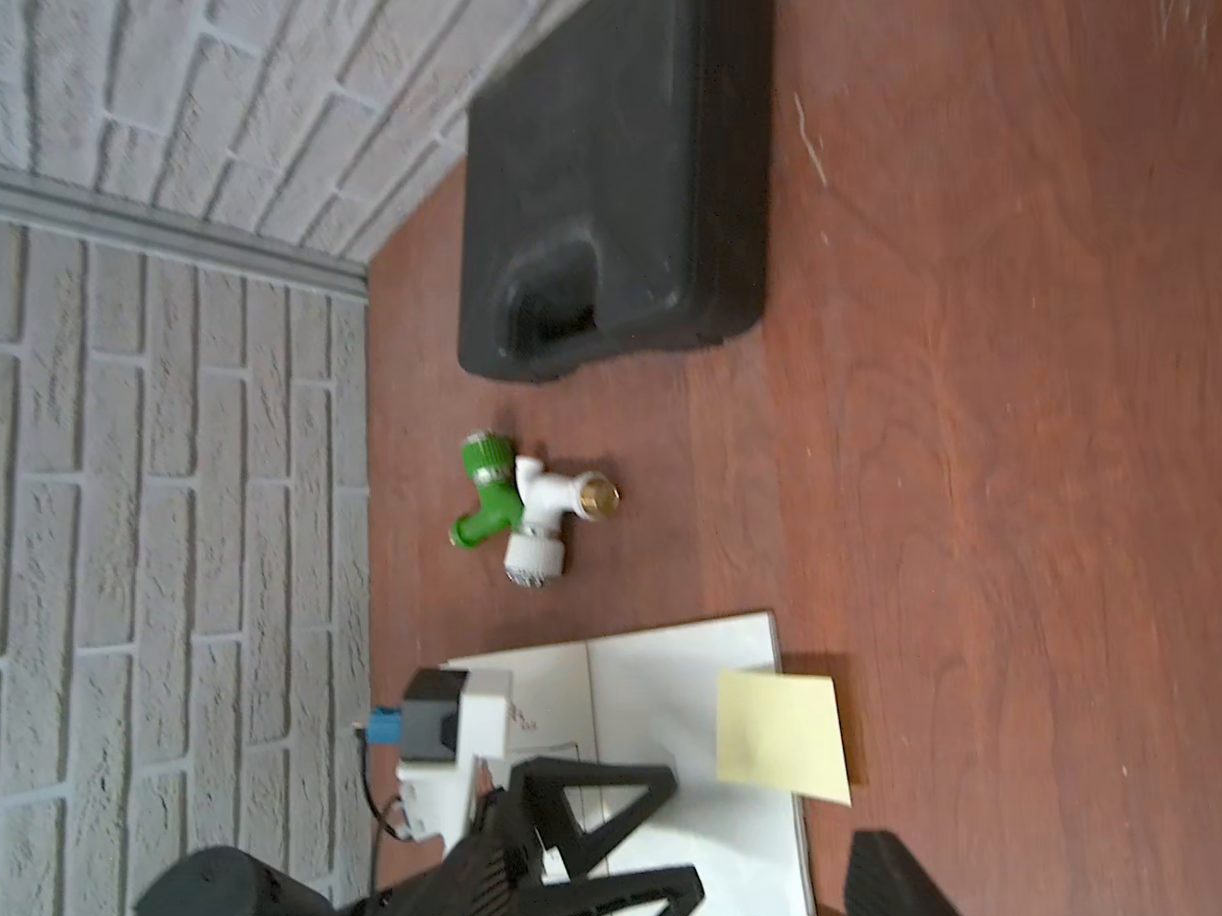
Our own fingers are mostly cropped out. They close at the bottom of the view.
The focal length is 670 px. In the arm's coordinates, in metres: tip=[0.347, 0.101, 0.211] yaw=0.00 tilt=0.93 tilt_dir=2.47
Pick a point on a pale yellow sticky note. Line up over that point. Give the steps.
Pale yellow sticky note: at (782, 747)
Going straight down, the gripper lands at: (1112, 679)
Gap right in the picture: about -0.145 m
Gap up in the picture: about -0.052 m
Picture right, in the arm's axes = (cos(yaw), sin(yaw)) = (cos(0.00), sin(0.00)) = (1.000, 0.000)
Picture up, in the arm's axes = (-sin(yaw), cos(yaw)) = (0.000, 1.000)
Move = gap right * picture right + gap up * picture up = -0.145 * (1.000, 0.000) + (-0.052) * (0.000, 1.000) = (-0.145, -0.052) m
Goal = tip + move = (0.347, 0.101) + (-0.145, -0.052) = (0.202, 0.049) m
Distance to move = sqrt((-0.145)^2 + (-0.052)^2) = 0.154 m
Lined up already (within 0.02 m)? 0.154 >= 0.02, so no
